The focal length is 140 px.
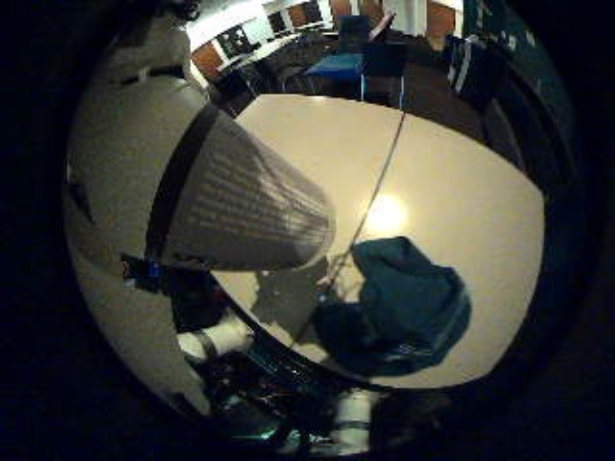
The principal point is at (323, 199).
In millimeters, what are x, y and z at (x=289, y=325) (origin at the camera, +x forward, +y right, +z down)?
(268, -88, 319)

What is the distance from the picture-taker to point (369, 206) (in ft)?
1.19

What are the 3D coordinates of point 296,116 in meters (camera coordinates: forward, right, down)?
(0.581, -0.125, -0.341)

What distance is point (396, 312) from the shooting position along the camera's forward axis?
19.0 centimetres

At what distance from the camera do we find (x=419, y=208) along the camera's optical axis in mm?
332

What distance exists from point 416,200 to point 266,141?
575mm

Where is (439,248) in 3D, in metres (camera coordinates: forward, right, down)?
(0.282, 0.276, 0.133)

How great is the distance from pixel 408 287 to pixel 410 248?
90 millimetres

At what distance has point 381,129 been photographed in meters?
0.46

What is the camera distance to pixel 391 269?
27.1 centimetres

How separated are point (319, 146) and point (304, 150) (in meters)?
0.05

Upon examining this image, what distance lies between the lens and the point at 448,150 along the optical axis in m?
0.38

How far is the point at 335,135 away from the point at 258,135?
35.1 centimetres

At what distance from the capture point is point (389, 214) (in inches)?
13.55

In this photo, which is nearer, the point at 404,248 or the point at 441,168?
the point at 404,248

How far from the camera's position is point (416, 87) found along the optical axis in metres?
1.89

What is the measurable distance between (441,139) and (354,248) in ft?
1.55

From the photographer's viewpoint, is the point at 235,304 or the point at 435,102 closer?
the point at 235,304

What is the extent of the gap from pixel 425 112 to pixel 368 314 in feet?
7.69

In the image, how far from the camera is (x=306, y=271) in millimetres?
320

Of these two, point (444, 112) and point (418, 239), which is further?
point (444, 112)

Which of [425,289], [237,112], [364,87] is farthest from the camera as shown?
[237,112]

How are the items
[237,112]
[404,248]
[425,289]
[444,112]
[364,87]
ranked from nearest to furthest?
[425,289], [404,248], [364,87], [444,112], [237,112]
